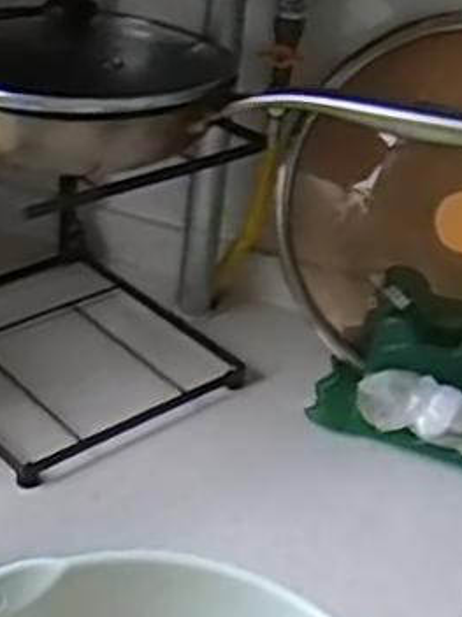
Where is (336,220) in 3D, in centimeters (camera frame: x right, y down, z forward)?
(10.5, -8.8, 104.2)

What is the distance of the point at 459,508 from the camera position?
82.2 centimetres

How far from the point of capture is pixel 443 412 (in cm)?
82.8

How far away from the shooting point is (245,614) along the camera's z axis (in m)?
0.572

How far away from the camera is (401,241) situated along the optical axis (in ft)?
3.398

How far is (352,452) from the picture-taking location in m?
0.840

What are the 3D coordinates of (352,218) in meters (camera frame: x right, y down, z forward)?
(0.120, -0.090, 1.039)

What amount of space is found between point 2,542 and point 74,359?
0.223 metres

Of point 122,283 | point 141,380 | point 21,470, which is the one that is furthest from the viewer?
point 122,283

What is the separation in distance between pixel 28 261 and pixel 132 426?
0.833 feet

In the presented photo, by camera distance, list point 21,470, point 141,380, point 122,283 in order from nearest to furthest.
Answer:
1. point 21,470
2. point 141,380
3. point 122,283

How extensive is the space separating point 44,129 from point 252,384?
1.053ft

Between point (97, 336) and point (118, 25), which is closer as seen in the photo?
point (118, 25)

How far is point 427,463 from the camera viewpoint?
2.764 ft

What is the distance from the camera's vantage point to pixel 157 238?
3.437 feet

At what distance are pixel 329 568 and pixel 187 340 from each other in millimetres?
278

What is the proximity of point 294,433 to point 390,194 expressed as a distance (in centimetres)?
28.6

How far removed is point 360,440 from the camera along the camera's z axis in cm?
85.1

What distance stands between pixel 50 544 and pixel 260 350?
298 millimetres

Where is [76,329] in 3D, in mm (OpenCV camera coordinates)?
(-142, 19, 951)

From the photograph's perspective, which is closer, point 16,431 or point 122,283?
point 16,431

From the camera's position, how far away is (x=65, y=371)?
89.5 centimetres
